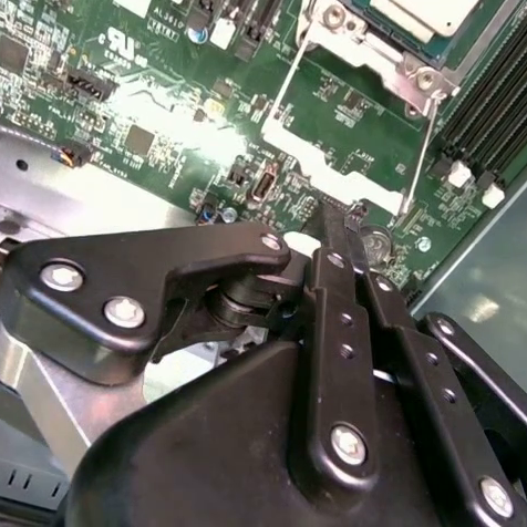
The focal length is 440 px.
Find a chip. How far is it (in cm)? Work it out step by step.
Pixel: (11, 55)
Edge pixels: (5, 67), (17, 42)
Size in the image = √((17 − 5)² + (67 − 42)²) = 28 px
True size ≈ 1.2 cm
Depth = focal length × true size / size in the image = 440 × 1.2 / 28 = 18.9 cm
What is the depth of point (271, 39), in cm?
17.8
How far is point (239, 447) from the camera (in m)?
0.06
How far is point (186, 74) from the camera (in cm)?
18.4
